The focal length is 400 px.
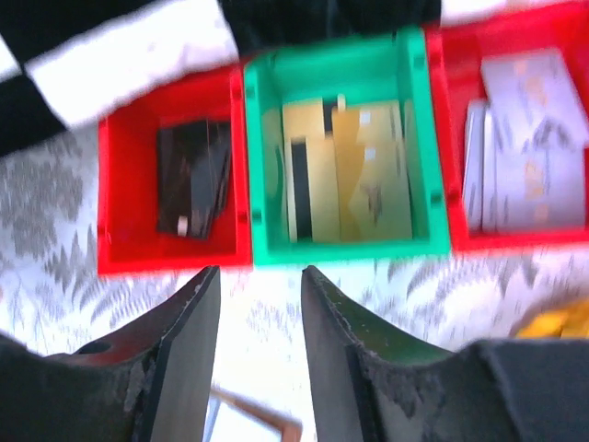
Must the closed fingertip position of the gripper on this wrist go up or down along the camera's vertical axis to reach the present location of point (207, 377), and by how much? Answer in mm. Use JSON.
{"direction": "down", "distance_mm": 24}

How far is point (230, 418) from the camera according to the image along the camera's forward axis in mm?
324

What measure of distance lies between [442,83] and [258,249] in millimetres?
157

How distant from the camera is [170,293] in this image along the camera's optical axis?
0.35 meters

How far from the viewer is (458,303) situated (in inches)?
12.05

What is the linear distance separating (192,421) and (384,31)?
0.948 feet

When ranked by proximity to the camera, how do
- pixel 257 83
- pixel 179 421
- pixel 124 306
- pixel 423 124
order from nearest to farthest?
pixel 179 421 → pixel 423 124 → pixel 257 83 → pixel 124 306

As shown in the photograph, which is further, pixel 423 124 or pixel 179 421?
pixel 423 124

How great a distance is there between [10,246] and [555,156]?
0.50 metres

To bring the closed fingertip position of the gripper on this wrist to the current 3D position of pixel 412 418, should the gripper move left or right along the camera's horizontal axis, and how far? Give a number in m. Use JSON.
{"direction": "right", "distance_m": 0.027}

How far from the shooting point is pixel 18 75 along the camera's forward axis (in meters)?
0.27

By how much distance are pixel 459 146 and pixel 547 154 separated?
0.187 ft

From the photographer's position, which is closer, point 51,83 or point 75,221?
point 51,83

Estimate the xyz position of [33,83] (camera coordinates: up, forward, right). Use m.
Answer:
(0.099, 0.270, -0.188)

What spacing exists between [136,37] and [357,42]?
0.16m

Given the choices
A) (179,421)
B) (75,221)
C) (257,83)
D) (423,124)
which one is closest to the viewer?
(179,421)

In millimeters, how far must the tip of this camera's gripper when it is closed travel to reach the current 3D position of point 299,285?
186

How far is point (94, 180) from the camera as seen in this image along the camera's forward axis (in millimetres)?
383

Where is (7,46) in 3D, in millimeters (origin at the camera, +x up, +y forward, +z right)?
(120, 256, -196)

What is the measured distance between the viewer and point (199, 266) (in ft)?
0.87

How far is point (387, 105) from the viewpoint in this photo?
333mm

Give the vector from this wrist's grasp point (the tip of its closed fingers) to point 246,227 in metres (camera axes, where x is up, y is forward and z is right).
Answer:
(0.015, 0.115, -0.019)

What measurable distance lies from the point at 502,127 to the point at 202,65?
23.0cm

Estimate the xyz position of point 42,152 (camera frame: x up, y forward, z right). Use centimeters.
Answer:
(7.3, 40.1, -26.8)

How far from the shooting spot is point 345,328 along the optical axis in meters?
0.09

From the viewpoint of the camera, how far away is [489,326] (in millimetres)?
300
